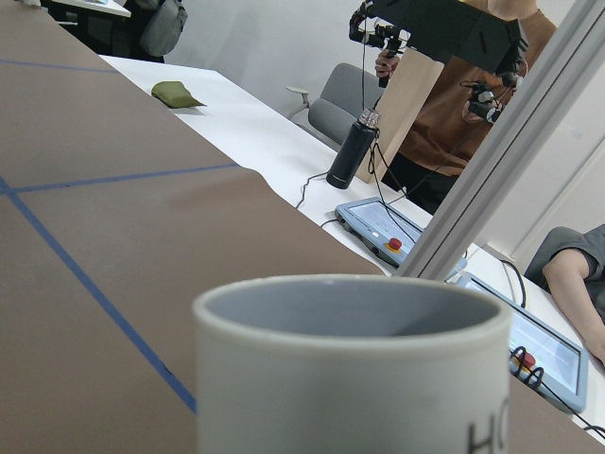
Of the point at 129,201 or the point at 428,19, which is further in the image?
the point at 428,19

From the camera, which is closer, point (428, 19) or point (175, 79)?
point (428, 19)

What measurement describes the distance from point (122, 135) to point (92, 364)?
480mm

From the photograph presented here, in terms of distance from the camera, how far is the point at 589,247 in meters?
1.352

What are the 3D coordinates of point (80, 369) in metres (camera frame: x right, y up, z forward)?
(-0.189, -0.122, 0.371)

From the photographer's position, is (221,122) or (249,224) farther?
(221,122)

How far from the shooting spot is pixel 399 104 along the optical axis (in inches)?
49.45

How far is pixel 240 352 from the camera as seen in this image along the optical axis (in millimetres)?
98

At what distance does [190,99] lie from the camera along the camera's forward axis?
1.254 metres

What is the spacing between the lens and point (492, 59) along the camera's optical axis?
1.098 meters

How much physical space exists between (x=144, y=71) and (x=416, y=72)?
2.745 feet

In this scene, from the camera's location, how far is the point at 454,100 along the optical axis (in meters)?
1.534

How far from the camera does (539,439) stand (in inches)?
20.90

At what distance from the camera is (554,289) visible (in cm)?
124.2

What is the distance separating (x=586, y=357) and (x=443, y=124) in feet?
3.014

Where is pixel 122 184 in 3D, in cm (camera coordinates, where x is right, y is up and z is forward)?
(-26.0, 5.8, 62.7)

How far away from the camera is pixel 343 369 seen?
92 mm

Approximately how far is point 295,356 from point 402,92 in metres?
1.254

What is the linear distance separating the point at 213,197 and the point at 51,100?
34.2cm

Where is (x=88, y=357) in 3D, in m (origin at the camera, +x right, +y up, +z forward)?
(-0.189, -0.115, 0.383)

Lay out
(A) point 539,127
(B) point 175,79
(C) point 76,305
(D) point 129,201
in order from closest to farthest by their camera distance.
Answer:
(C) point 76,305, (A) point 539,127, (D) point 129,201, (B) point 175,79

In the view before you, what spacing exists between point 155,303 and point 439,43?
3.404 ft

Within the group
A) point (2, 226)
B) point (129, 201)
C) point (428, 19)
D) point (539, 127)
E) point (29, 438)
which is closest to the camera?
point (29, 438)
